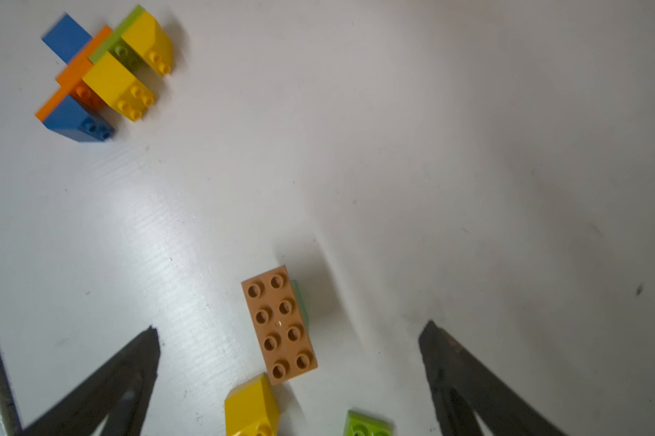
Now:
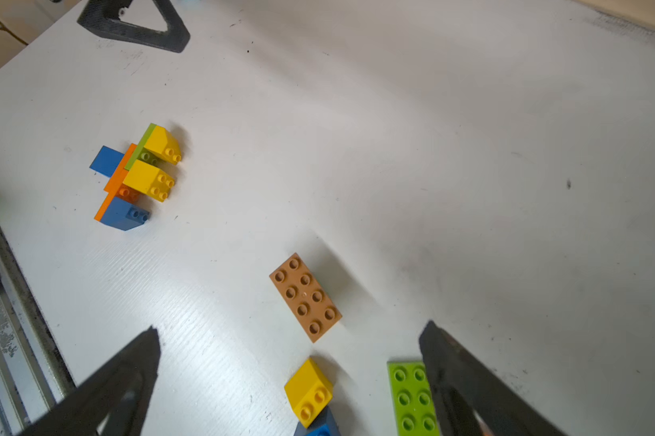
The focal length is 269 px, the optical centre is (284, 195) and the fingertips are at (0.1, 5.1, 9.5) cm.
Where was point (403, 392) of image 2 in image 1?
out of view
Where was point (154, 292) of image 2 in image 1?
[101, 233]
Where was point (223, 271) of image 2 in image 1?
[189, 240]
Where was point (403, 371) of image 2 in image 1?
[364, 432]
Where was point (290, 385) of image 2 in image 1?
[231, 401]
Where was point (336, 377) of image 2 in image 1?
[286, 405]
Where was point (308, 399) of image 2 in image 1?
[246, 433]
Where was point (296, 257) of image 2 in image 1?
[282, 272]
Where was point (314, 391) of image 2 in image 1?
[256, 429]
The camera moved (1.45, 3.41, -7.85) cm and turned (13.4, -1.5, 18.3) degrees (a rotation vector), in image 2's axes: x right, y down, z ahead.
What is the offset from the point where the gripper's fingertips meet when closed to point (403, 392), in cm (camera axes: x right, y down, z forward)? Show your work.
Match in image 1: out of view, so can't triangulate
Estimated depth ≈ 22.7 cm
Right of the camera ≈ 10.0 cm
Down from the camera ≈ 15.5 cm
From the fingertips = (right, down, depth) − fingertips = (10.0, 15.5, 22.7) − (0.1, 5.1, 9.5) = (9.9, 10.4, 13.2) cm
Between the fingers? no
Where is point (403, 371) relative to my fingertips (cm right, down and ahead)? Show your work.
Match in image 1: (364, 432)
Lens distortion: small
Without the rotation = (364, 432) rotated by (-13.4, 1.5, -18.3) degrees = (499, 524)
Shift in y = 524 − 371 = 153 px
Pixels from centre = 524 − 195 = 329 px
Depth = (focal length × move down − pixels from centre × move ahead) ÷ shift = (269 × 3.41 − 329 × (-7.85)) ÷ 153 = (917.29 − (-2582.65)) ÷ 153 = 3499.94 ÷ 153 = 22.9 cm
Right of the camera ≈ 10.1 cm
Down from the camera ≈ 14.0 cm
From the fingertips = (right, down, depth) − fingertips = (10.1, 14.0, 22.9) − (0.1, 5.1, 9.5) = (10.0, 8.9, 13.4) cm
Between the fingers? no
